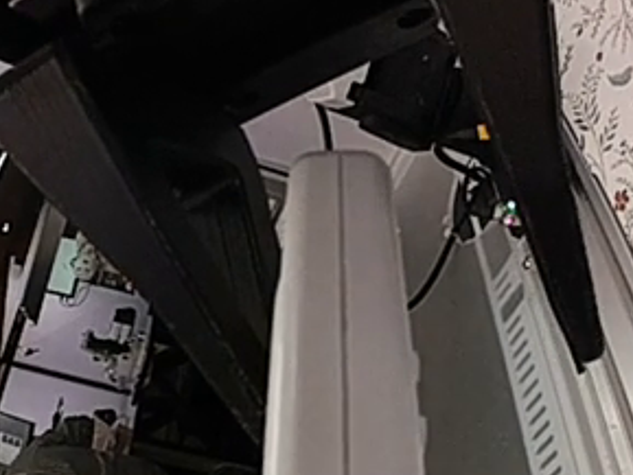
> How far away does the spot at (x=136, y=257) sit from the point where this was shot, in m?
Around 0.112m.
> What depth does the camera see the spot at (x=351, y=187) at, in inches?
It's 4.1in away.
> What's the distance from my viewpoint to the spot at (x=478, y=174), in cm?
Depth: 59.7cm.
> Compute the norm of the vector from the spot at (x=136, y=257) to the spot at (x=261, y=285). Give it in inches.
Roughly 1.3in.
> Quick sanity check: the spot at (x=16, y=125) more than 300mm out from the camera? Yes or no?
no
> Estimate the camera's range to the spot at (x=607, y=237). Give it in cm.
Roughly 42.5cm from the viewpoint.
